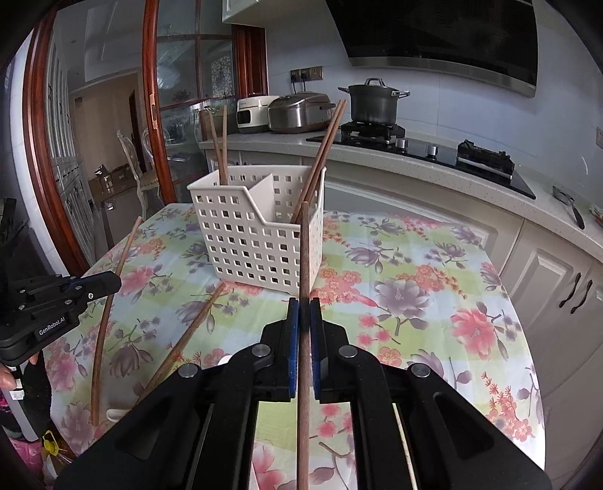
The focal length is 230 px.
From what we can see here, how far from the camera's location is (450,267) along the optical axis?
33.4 cm

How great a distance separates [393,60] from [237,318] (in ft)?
3.829

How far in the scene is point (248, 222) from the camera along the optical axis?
0.821 feet

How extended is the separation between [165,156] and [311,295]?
4.425 feet

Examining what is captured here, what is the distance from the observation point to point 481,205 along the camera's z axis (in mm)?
458

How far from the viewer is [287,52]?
1131 mm

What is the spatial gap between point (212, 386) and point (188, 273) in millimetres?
322

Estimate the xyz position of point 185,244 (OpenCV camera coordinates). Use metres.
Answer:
(-0.231, -0.009, 0.417)

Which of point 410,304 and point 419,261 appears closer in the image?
point 410,304

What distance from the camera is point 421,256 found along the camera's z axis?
36.1 cm

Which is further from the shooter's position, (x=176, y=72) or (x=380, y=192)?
(x=176, y=72)

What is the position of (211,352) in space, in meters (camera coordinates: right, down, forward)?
(-0.103, 0.117, 0.231)

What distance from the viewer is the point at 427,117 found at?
875mm

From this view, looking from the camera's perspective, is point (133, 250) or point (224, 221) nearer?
point (224, 221)

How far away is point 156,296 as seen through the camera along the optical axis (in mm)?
301

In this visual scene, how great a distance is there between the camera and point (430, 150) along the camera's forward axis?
0.570 m

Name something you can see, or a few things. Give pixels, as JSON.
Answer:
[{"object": "darker chopstick", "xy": [304, 249]}]

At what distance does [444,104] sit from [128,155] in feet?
8.893
